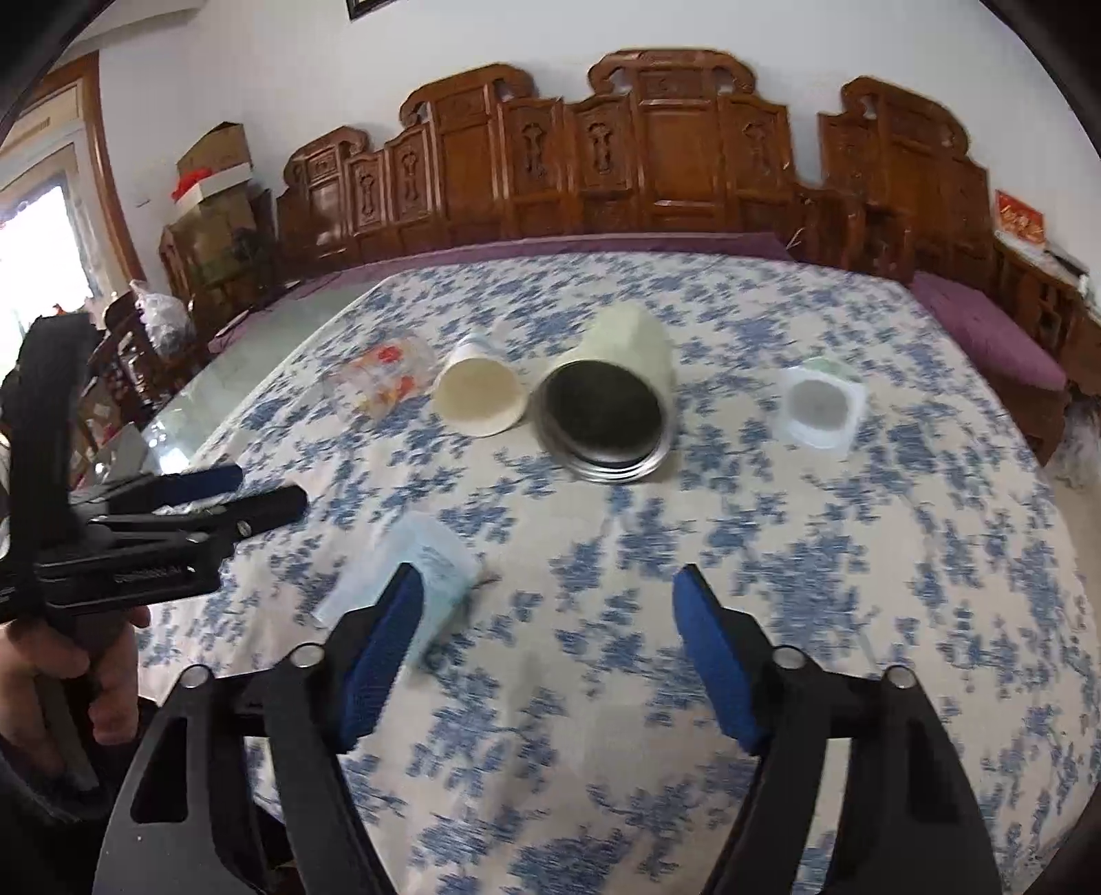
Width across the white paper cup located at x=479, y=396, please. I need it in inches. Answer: I'd say 3in.
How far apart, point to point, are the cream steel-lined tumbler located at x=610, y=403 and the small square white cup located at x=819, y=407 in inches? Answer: About 6in, straight-line.
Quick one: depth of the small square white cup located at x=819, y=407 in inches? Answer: About 10in from the camera.
